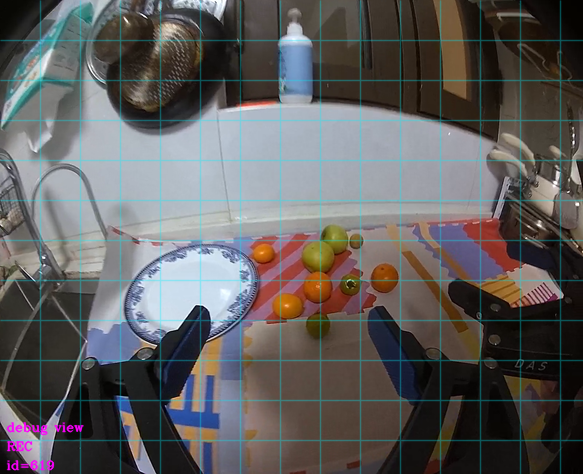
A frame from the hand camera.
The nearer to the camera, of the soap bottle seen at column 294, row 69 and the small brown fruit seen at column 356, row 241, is the soap bottle.
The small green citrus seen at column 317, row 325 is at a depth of 24.3cm.
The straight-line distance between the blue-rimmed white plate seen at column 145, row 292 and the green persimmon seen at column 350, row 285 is 31.7cm.
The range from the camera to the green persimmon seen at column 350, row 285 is 29.4cm.
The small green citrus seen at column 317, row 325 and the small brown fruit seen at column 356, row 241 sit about 20.0cm from each other.
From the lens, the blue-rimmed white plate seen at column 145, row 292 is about 30.5cm away.
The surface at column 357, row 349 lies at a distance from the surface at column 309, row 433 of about 11.3cm.
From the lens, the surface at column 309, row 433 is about 15.5cm away.
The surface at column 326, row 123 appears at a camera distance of 33.0cm.
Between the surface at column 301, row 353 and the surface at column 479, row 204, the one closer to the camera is the surface at column 301, row 353.
